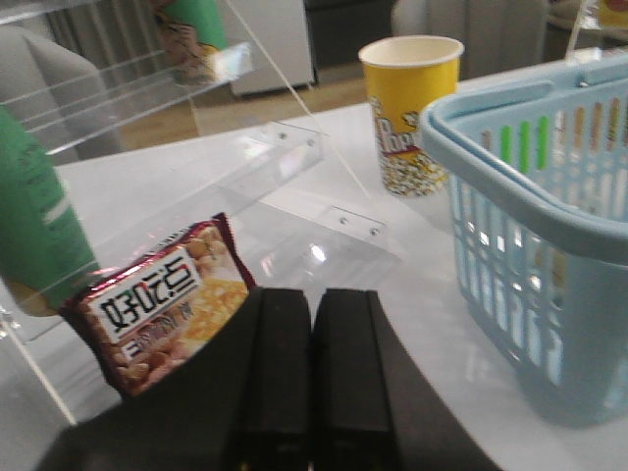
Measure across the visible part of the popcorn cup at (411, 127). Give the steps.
True size ≈ 20.4 cm
Endpoints: (411, 36), (411, 195)
Size in pixels = 195 − 36 = 159 px
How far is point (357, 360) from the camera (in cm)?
8.6
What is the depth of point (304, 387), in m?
0.080
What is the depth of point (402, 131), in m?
0.586
